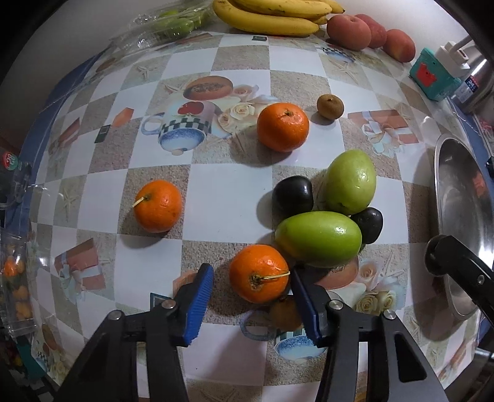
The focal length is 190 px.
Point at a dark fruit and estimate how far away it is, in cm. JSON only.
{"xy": [292, 194], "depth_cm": 12.0}
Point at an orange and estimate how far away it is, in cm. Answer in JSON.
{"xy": [282, 123], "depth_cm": 11.6}
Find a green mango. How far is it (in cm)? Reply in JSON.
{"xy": [321, 239], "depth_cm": 10.3}
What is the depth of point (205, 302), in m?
0.10
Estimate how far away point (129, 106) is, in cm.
16.2
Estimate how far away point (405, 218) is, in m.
0.14
